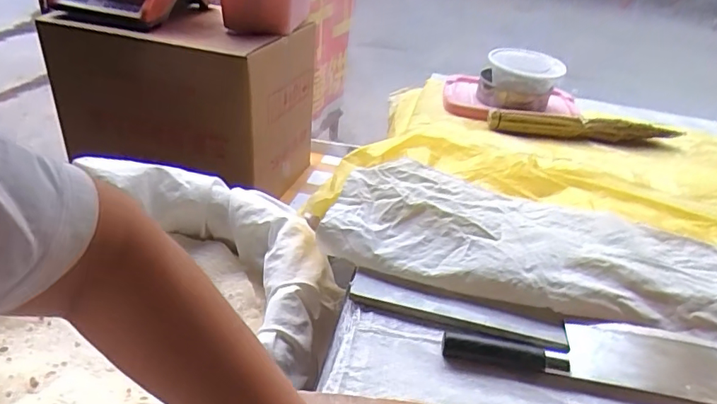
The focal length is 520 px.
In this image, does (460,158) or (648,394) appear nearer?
(648,394)

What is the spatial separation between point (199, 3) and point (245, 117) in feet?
1.05

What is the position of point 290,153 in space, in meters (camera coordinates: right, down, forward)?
(-0.162, -0.114, 1.240)

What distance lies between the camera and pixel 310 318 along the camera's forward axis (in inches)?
24.31

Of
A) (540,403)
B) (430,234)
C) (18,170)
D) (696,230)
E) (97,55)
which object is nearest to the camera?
(18,170)

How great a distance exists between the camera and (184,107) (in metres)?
1.10

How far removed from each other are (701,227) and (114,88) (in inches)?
43.86

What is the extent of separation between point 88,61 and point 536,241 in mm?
988

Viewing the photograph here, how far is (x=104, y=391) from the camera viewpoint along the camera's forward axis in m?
0.56

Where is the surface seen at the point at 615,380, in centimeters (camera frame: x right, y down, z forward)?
(23.9, 16.6, 48.5)

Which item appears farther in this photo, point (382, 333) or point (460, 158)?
point (460, 158)

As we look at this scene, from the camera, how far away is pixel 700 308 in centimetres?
54.5

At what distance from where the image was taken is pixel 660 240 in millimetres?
628

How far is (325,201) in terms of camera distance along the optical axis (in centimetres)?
65.1

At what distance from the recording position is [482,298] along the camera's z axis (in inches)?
21.63

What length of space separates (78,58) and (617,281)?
110.1 cm

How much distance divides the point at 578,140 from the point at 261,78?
60.6cm

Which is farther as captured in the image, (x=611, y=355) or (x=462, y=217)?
(x=462, y=217)

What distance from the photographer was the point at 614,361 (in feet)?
1.62

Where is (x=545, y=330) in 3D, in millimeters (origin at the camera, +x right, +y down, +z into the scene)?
(186, 128, 519)

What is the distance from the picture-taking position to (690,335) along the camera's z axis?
1.738 feet

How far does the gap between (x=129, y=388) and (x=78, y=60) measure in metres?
0.82

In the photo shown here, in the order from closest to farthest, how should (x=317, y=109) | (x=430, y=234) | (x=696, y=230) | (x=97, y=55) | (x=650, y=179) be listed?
(x=430, y=234), (x=696, y=230), (x=650, y=179), (x=97, y=55), (x=317, y=109)
